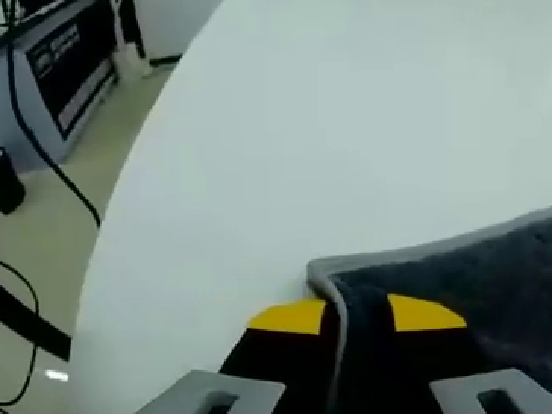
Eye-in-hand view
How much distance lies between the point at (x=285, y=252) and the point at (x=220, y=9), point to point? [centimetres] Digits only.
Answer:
47.9
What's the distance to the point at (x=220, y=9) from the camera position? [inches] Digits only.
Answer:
18.4
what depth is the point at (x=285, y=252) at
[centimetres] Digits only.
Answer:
15.2
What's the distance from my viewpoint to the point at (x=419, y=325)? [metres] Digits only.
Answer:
0.086
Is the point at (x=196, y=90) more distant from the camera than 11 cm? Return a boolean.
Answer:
True
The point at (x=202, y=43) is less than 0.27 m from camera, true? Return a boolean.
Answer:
False
